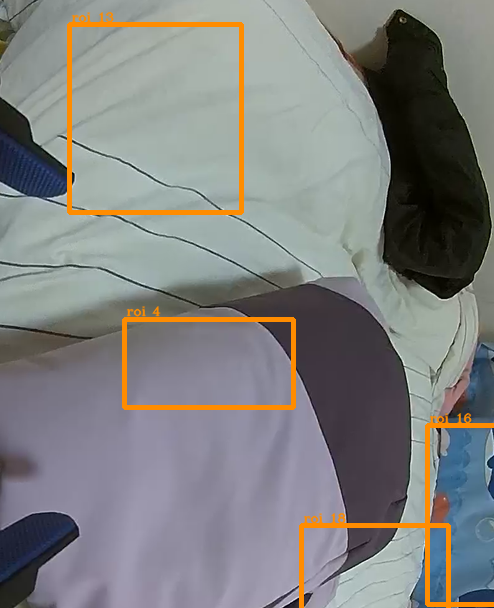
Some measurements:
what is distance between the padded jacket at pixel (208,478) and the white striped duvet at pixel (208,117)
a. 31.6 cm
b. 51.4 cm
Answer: a
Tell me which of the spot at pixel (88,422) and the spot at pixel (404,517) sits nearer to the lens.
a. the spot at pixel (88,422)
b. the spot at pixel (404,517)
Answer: a
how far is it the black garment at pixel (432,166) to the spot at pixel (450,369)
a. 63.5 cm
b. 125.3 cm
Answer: a
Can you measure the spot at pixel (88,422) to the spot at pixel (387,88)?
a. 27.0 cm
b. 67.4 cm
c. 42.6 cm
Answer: b
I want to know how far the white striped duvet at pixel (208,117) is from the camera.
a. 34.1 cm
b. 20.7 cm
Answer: a
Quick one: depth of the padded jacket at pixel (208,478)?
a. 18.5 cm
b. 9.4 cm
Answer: a
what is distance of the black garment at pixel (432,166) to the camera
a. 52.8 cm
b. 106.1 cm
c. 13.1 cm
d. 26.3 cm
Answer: a
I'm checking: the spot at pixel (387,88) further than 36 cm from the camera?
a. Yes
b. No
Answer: a
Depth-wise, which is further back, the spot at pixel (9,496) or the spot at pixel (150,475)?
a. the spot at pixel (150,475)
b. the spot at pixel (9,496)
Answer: a
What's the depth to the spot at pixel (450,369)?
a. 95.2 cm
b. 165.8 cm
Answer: a
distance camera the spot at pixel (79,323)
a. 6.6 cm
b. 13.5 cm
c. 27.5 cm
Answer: c
